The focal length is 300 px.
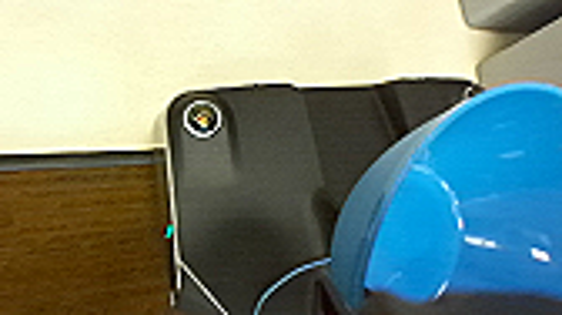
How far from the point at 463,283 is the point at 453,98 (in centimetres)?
51.8

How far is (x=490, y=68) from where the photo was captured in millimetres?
960

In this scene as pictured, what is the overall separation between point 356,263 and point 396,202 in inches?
2.14

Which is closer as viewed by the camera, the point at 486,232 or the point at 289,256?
the point at 486,232

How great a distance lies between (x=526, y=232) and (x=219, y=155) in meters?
0.37

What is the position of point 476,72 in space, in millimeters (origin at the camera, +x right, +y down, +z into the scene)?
(614, -268, 951)

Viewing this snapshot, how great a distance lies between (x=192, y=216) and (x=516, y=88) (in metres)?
0.38

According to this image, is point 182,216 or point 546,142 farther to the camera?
point 182,216

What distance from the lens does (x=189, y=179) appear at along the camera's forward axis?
43.4 centimetres

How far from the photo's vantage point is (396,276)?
0.18 m

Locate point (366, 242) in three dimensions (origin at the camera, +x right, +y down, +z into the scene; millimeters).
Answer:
(37, 37, 132)

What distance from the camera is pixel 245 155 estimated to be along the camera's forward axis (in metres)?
0.46

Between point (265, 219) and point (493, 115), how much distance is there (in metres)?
0.33

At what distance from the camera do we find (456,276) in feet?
0.62

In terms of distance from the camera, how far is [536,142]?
0.17m

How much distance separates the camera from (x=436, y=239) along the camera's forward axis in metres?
0.19

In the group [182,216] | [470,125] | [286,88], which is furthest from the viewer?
[286,88]

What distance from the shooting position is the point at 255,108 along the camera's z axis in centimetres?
49.1

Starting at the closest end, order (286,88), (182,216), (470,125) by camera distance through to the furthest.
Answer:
(470,125) → (182,216) → (286,88)

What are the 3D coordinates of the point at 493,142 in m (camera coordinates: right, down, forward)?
(0.118, -0.008, 0.169)

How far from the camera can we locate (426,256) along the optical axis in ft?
0.61

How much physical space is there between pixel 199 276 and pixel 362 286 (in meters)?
0.31

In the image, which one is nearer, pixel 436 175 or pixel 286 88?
pixel 436 175
